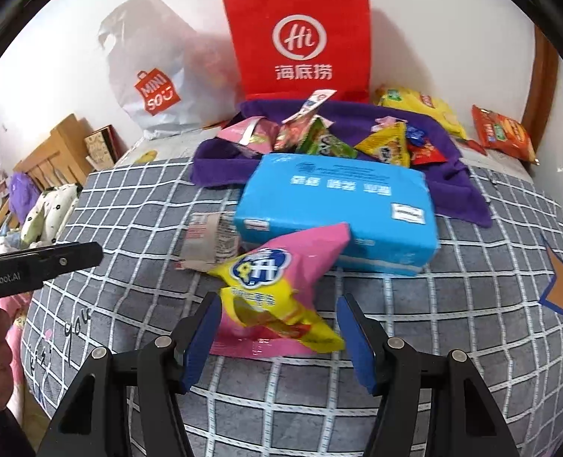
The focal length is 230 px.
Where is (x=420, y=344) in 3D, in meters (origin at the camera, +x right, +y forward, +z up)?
(0.109, 0.140, -0.089)

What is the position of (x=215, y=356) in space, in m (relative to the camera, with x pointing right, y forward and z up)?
(-0.051, 0.153, -0.098)

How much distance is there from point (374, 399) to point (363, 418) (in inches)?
0.62

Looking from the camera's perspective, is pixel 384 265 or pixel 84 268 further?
pixel 384 265

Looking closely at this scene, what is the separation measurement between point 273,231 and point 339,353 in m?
0.104

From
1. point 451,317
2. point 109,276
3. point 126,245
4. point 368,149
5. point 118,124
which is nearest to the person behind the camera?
point 451,317

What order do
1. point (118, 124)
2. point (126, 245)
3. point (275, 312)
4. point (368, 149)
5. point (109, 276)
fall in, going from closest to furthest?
1. point (275, 312)
2. point (109, 276)
3. point (126, 245)
4. point (368, 149)
5. point (118, 124)

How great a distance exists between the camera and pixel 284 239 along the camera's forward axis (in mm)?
144

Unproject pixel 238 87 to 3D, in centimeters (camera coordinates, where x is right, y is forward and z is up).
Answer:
(-8.5, 39.6, 28.5)

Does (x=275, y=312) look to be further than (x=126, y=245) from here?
No

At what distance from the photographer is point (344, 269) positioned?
0.192 meters

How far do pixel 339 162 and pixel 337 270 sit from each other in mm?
93

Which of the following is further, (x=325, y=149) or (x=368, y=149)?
(x=368, y=149)

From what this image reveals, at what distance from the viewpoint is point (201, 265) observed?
0.202m

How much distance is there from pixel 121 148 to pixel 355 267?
88.2 cm

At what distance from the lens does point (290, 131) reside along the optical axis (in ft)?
0.875

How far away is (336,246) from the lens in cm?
13.8

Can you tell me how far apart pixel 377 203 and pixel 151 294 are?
0.710 ft

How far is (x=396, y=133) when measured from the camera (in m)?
0.224

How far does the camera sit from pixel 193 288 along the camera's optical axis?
195 mm

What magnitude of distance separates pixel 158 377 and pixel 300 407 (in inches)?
4.42

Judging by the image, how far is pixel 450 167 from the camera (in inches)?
8.64

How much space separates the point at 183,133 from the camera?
16.51 inches
